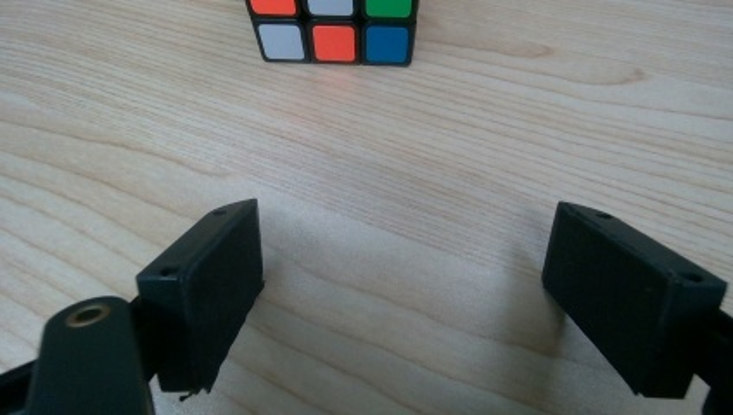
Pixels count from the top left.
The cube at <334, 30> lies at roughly 5 inches from the camera.
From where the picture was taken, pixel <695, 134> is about 5 inches away.
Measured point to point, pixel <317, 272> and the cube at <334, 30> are 3 inches apart.
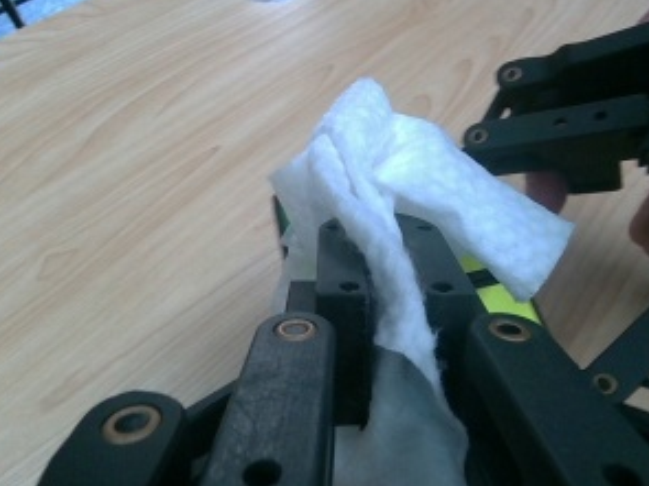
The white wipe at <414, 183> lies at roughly 4 inches from the camera.
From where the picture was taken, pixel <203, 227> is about 9 inches away.
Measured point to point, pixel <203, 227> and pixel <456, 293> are 7 inches apart.
